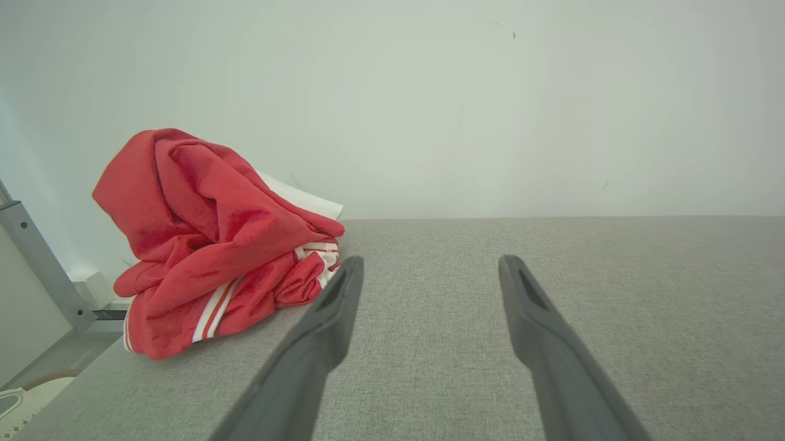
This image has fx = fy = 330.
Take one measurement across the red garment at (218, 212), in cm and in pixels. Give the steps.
True span: about 16.9 cm
Opposite edges: (203, 141), (243, 329)
Apparent span = sqrt((243 - 203)^2 + (329 - 141)^2) = 192 px
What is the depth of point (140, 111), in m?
0.59
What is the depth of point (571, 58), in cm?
51.1
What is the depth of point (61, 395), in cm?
24.8
